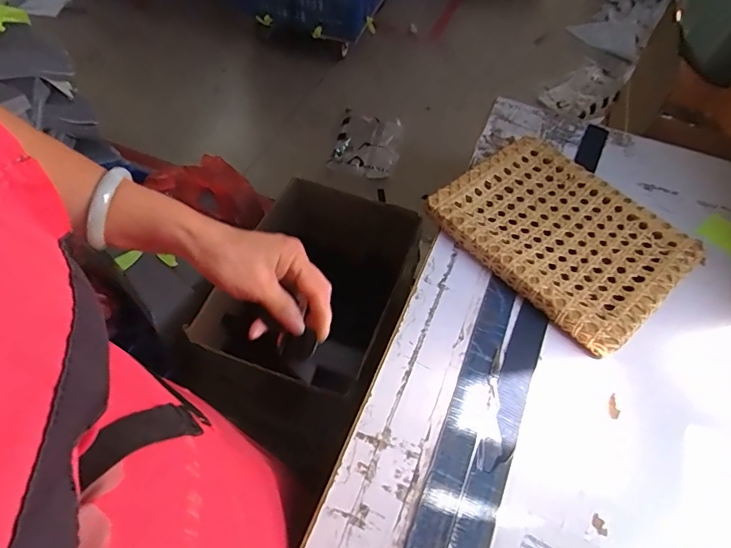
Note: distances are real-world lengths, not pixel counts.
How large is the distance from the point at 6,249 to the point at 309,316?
9.98 inches

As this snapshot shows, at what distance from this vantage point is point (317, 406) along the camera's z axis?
2.648 ft

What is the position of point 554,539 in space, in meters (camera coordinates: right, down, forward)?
(0.185, 0.261, 0.470)

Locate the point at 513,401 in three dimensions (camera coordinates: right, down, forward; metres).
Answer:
(0.169, 0.146, 0.550)

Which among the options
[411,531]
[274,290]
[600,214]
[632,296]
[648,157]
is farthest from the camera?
[648,157]

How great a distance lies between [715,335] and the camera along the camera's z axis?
24.84 inches

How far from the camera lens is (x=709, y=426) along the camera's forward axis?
1.802 feet

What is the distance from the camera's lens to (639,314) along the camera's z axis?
0.594m

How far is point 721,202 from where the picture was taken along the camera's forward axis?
0.769 metres

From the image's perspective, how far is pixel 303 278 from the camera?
0.413 meters

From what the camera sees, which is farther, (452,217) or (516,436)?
(452,217)

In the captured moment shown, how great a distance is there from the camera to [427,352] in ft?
1.901

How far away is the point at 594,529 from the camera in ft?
1.566

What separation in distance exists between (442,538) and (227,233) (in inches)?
13.92

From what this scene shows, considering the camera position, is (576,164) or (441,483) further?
(576,164)

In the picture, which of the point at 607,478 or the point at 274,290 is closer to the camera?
the point at 274,290

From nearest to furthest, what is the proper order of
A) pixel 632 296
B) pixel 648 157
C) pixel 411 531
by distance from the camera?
pixel 411 531 → pixel 632 296 → pixel 648 157

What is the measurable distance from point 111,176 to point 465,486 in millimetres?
442

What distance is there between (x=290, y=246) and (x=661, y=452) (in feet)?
1.513

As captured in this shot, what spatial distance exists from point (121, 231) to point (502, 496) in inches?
17.33

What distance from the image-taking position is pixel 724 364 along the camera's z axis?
0.599 meters

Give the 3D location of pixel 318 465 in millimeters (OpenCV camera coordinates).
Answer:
(-69, 279, 698)

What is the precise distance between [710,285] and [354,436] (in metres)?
0.553
